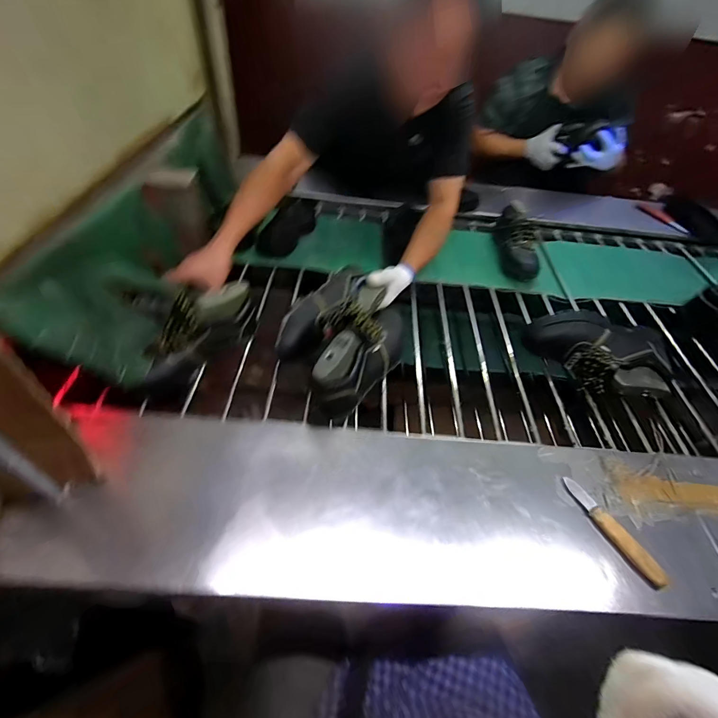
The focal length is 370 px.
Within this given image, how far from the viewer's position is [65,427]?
433 millimetres

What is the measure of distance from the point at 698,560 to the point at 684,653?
0.543m

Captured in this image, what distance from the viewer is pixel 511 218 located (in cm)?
100.2

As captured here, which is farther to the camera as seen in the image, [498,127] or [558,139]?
[498,127]

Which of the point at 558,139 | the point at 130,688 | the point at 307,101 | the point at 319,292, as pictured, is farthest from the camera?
the point at 558,139

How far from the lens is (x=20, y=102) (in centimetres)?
45.2

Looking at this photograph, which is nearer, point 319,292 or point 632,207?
point 319,292

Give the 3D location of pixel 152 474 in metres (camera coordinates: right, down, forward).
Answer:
(-0.311, 0.174, 0.557)

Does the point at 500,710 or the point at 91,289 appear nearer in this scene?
the point at 500,710

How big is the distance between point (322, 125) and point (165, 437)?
3.738 feet

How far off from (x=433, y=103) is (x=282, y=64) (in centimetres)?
64.5

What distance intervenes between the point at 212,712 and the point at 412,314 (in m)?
1.035

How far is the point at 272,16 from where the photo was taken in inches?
41.79

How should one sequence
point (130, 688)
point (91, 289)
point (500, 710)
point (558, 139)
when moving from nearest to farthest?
1. point (500, 710)
2. point (91, 289)
3. point (130, 688)
4. point (558, 139)

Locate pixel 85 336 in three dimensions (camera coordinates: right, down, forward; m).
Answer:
(-0.409, -0.034, 0.554)

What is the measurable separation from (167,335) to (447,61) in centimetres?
75.3

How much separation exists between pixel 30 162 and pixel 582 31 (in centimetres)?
166.3

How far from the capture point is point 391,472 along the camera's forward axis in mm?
570

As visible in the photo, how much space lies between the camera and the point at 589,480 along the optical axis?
1.952 ft

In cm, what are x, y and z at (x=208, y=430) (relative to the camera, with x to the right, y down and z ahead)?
(-24.8, 11.7, 60.9)

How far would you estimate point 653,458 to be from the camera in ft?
2.082

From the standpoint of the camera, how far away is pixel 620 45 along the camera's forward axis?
1.217m

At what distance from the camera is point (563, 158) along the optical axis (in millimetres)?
1360
